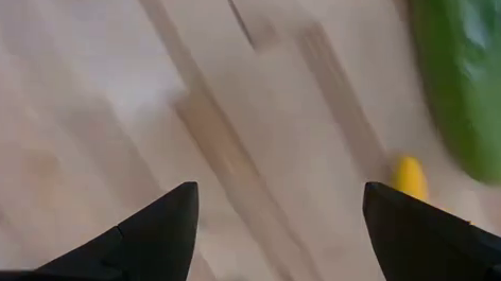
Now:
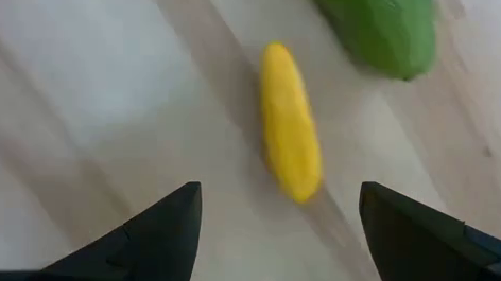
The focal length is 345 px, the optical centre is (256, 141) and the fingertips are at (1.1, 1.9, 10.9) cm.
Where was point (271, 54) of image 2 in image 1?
[407, 165]
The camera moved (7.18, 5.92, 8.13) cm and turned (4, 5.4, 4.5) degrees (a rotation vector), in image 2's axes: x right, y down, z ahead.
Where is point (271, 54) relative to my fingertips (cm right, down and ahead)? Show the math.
In image 1: (407, 165)
Lens distortion: small
With the camera's turn undone = (407, 165) rotated by (-4, -5.4, -4.5) degrees = (373, 178)
Parallax in y = 178 - 54 = 124 px
Pixels from centre = 178 - 141 = 37 px
Depth = (focal length × move down - pixels from centre × move ahead) / parallax = (345 × 5.92 - 37 × 8.13) / 124 = (2042.4 - 300.81) / 124 = 1741.59 / 124 = 14.0 cm
Right of the camera = (x - centre x) × depth / focal length = (271 - 256) × 14.0 / 345 = 0.6 cm
Down from the camera = (y - centre y) × depth / focal length = (54 - 141) × 14.0 / 345 = -3.5 cm
From the fingertips = (right, down, depth) - fingertips = (0.6, -3.5, 14.0) - (1.1, 1.9, 10.9) = (-0.5, -5.4, 3.1) cm
Would the fingertips close on that exact spot? no
